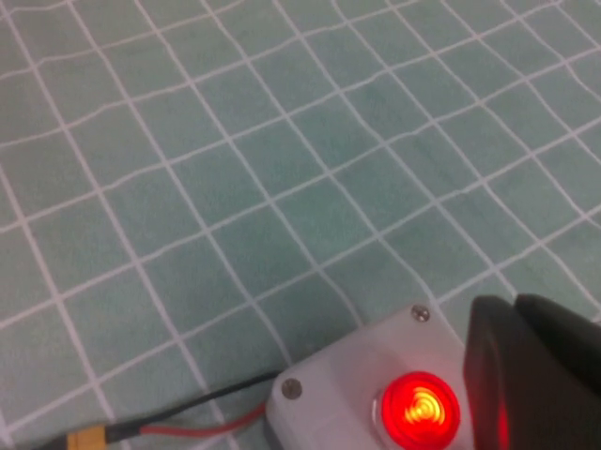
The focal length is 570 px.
please estimate depth for pixel (459, 427)
[metres] Number only.
0.182
Give an estimate of the distance between pixel (344, 325) and pixel (53, 25). [metres] Number only.
0.252
Find the glowing button switch and give the pixel.
(420, 409)
